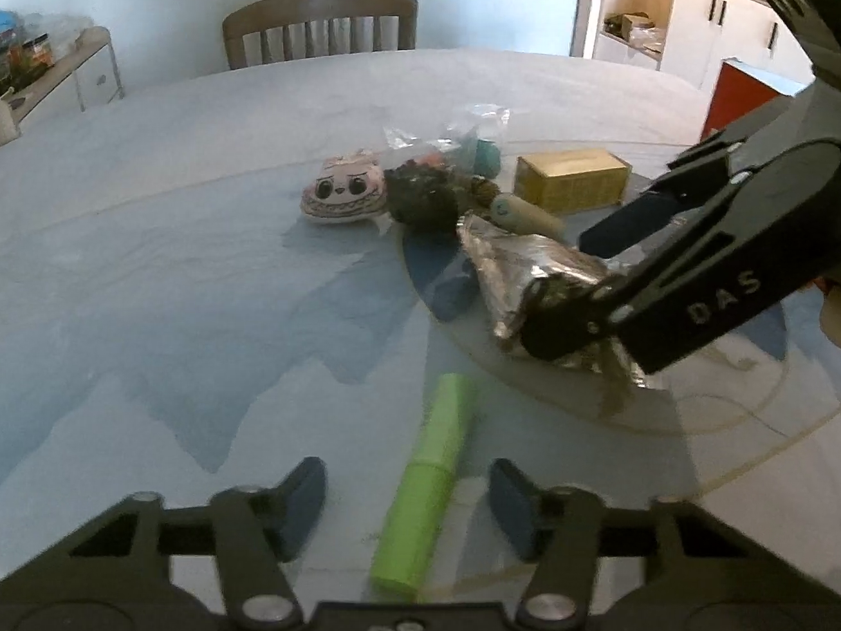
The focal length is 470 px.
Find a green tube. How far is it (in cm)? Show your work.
Location: (426, 495)
Opposite edges: (401, 478), (451, 493)
Apparent size = sqrt((451 - 401)^2 + (493 - 478)^2) = 52 px
Real size ≈ 1.6 cm
Depth = focal length * real size / apparent size = 470 * 1.6 / 52 = 14.5 cm
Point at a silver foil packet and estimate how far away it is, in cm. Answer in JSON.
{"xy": [541, 279], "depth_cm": 16.7}
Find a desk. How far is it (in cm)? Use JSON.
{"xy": [132, 279], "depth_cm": 18.7}
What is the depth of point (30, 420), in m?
0.126
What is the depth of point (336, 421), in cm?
15.8
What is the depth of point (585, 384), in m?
0.190
